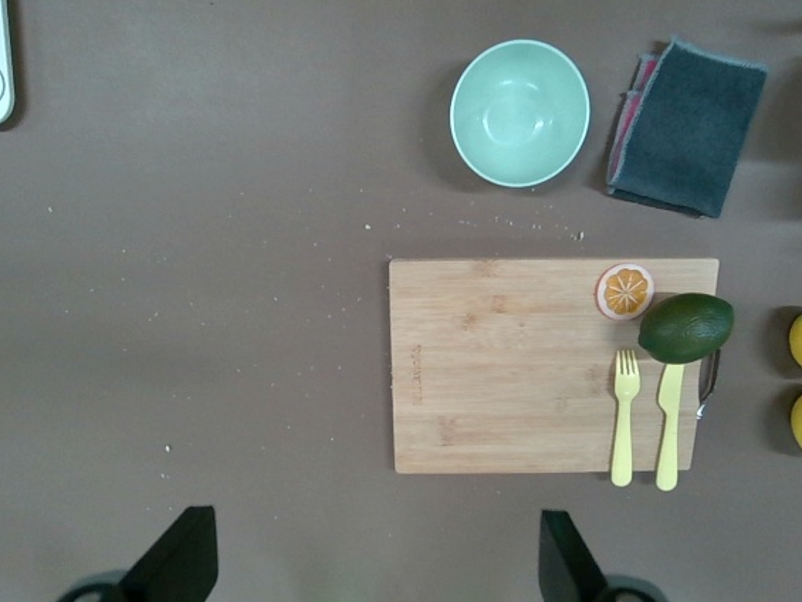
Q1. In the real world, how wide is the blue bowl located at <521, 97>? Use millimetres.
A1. 119 mm.

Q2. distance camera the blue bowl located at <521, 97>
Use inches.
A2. 20 in.

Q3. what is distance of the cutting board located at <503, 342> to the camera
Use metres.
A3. 0.57 m.

